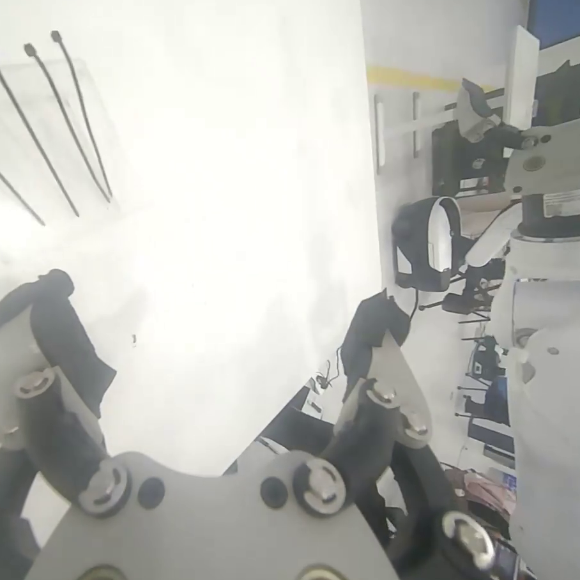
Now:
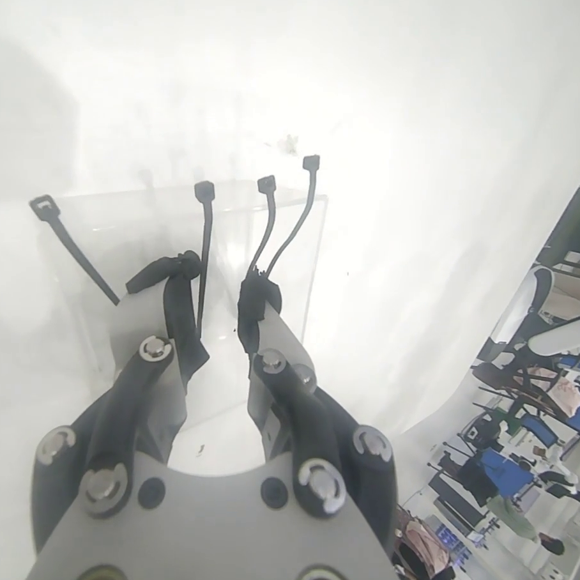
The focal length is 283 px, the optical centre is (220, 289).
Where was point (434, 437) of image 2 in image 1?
[446, 385]
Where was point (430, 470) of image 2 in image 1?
[461, 420]
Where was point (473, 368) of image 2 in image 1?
[440, 303]
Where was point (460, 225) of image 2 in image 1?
[273, 130]
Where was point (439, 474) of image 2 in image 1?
[472, 421]
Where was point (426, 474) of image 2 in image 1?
[460, 426]
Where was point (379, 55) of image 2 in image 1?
[122, 16]
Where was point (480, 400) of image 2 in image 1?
[467, 334]
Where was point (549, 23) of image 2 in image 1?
out of view
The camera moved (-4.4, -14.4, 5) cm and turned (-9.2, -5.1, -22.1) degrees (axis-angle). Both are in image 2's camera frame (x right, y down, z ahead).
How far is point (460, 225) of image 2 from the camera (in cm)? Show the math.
Same point in image 1: (273, 130)
Lens distortion: small
Corrected for the turn = (273, 130) rotated by (9.2, 5.1, 22.1) degrees = (380, 101)
Shift in y = 101 − 225 = -124 px
Pixels from centre = 101 − 289 = -188 px
Depth = (focal length × move down − pixels from centre × move ahead) / shift = (283 × (-14.4) − (-188) × 5) / (-124) = (-4075.2 − (-940)) / (-124) = -3135.2 / (-124) = 25.3 cm
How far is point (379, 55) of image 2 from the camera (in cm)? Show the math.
Same point in image 1: (122, 16)
Lens distortion: small
Corrected for the turn = (122, 16) rotated by (9.2, 5.1, 22.1) degrees = (271, -101)
Shift in y = -101 − 55 = -156 px
Pixels from centre = -101 − 289 = -390 px
Depth = (focal length × move down − pixels from centre × move ahead) / shift = (283 × (-14.4) − (-390) × 5) / (-156) = (-4075.2 − (-1950)) / (-156) = -2125.2 / (-156) = 13.6 cm
